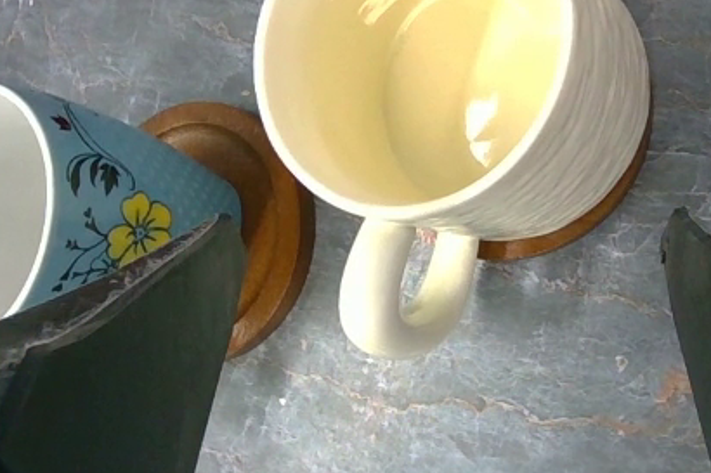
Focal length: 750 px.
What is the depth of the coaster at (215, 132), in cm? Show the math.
Physical size ≈ 9.7 cm
Edge pixels: (204, 102), (285, 316)
Apparent size = sqrt((285 - 204)^2 + (316 - 102)^2) = 229 px
Distance = focal length * physical size / apparent size = 750 * 9.7 / 229 = 31.8 cm
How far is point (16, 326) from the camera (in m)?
0.091
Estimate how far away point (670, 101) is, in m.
0.260
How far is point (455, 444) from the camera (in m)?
0.267
